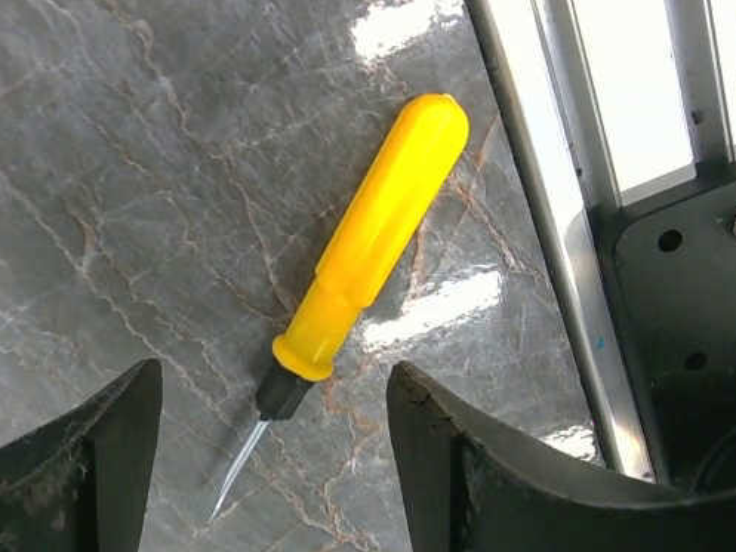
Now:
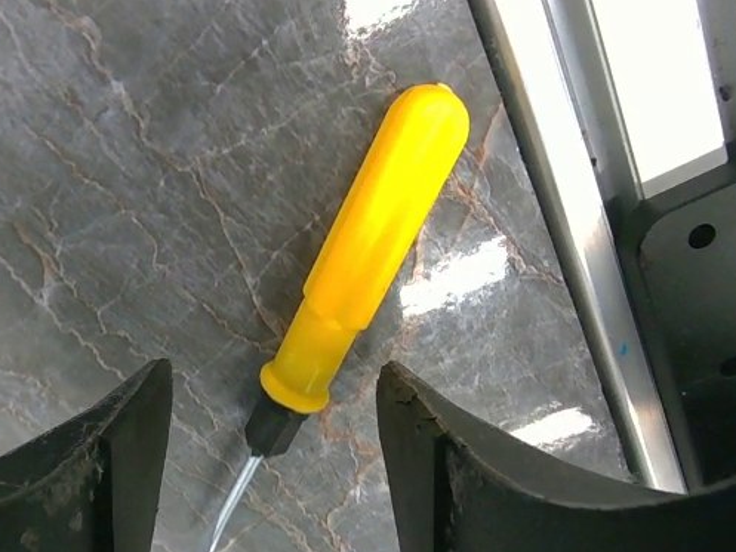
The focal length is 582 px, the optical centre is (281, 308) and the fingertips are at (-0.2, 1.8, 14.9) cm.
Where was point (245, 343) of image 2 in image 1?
[260, 317]
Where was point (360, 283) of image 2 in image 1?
[366, 266]
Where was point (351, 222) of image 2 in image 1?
[361, 213]
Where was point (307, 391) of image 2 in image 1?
[314, 360]
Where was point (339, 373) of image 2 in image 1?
[343, 349]
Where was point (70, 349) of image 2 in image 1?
[102, 314]
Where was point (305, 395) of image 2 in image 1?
[312, 364]
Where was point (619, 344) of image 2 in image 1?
[596, 337]
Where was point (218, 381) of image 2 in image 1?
[233, 351]
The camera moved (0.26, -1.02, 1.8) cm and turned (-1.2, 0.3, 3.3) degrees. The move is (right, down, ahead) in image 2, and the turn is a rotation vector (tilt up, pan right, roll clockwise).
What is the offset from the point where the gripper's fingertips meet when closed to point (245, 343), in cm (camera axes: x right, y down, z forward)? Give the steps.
Match in image 1: (260, 317)
Lens distortion: small
Without the rotation = (260, 317) rotated by (1.2, -0.3, -3.3) degrees = (257, 306)
Parallax in y = 306 - 343 = -37 px
Pixels from centre = 306 - 308 = -2 px
Depth = (focal length * move down - pixels from centre * move ahead) / parallax = (582 * (-1.02) - (-2) * 1.8) / (-37) = (-593.64 - (-3.6)) / (-37) = -590.04 / (-37) = 15.9 cm
Right of the camera = (x - centre x) * depth / focal length = (245 - 281) * 15.9 / 582 = -1.0 cm
Down from the camera = (y - centre y) * depth / focal length = (343 - 308) * 15.9 / 582 = 1.0 cm
From the fingertips = (right, down, depth) - fingertips = (-1.0, 1.0, 15.9) - (-0.2, 1.8, 14.9) = (-0.8, -0.8, 1.0) cm
If I closed now, would that point be between the fingertips? maybe
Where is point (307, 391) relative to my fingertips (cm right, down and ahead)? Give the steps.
Match in image 1: (314, 360)
Lens distortion: small
Without the rotation = (314, 360) rotated by (1.2, -0.3, -3.3) degrees = (313, 346)
Parallax in y = 346 - 391 = -45 px
Pixels from centre = 346 - 308 = 38 px
Depth = (focal length * move down - pixels from centre * move ahead) / parallax = (582 * (-1.02) - 38 * 1.8) / (-45) = (-593.64 - 68.4) / (-45) = -662.04 / (-45) = 14.7 cm
Right of the camera = (x - centre x) * depth / focal length = (307 - 281) * 14.7 / 582 = 0.7 cm
Down from the camera = (y - centre y) * depth / focal length = (391 - 308) * 14.7 / 582 = 2.1 cm
From the fingertips = (right, down, depth) - fingertips = (0.7, 2.1, 14.7) - (-0.2, 1.8, 14.9) = (0.9, 0.3, -0.2) cm
If I closed now, would that point be between the fingertips? yes
